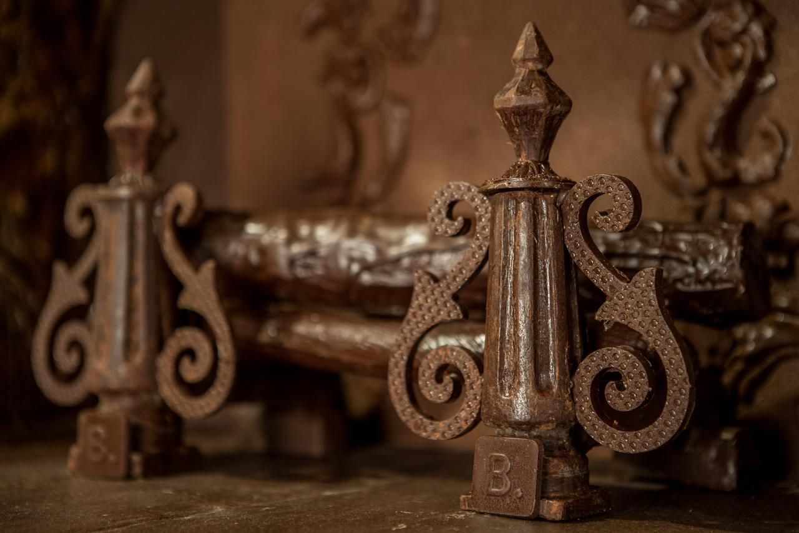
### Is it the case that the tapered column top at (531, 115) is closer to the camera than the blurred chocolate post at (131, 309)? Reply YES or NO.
YES

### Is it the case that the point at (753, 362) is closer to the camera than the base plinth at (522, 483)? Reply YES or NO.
NO

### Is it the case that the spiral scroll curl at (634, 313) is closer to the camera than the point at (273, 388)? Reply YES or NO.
YES

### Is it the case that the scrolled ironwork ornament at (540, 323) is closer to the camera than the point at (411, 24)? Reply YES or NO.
YES

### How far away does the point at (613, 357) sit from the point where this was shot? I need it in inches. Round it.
43 inches

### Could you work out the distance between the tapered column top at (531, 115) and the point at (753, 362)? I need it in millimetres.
374 millimetres

